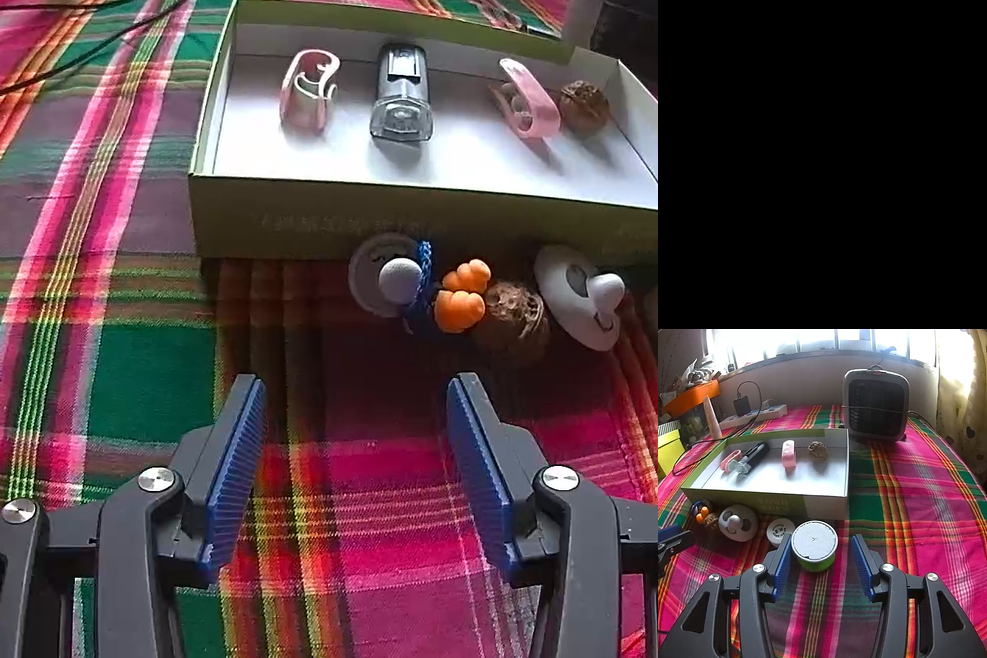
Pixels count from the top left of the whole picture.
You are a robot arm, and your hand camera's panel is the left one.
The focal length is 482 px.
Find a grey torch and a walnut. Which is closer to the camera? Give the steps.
Grey torch: pixel (399, 101), depth ≈ 19.6 cm
Walnut: pixel (584, 108), depth ≈ 23.2 cm
Comparison: 19.6 < 23.2
Closer: grey torch
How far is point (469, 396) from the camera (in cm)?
10.5
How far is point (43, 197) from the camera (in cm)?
16.1
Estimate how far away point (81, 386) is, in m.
0.12
